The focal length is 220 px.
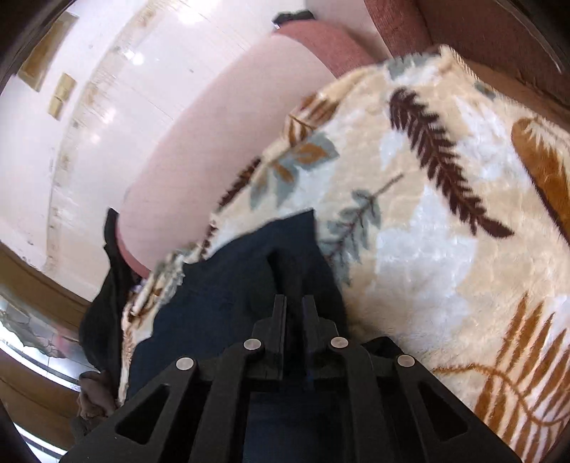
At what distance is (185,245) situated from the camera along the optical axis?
467 millimetres

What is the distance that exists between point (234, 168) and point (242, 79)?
175mm

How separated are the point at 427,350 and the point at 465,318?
1.33 inches

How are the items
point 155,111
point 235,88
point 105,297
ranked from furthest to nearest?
point 105,297 → point 155,111 → point 235,88

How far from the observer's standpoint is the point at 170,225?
43.9 centimetres

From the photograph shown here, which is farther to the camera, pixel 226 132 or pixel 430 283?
pixel 226 132

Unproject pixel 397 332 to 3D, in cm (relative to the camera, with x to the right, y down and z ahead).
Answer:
(7.8, 6.2, 13.4)

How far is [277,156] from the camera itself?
12.99 inches

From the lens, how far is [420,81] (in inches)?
6.86

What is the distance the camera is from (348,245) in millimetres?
196

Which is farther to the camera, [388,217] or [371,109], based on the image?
[371,109]

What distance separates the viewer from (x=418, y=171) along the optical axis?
0.568 ft

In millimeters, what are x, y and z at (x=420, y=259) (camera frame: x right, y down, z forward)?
(100, 11, 145)

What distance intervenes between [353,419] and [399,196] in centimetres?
18.3

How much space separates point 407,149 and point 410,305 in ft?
0.516

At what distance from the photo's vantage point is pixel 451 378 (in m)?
0.091

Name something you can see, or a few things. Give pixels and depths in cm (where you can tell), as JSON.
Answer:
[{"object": "wooden ledge", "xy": [29, 285]}, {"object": "blanket", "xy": [445, 214], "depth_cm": 14.2}]

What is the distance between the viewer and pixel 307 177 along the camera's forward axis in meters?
0.282
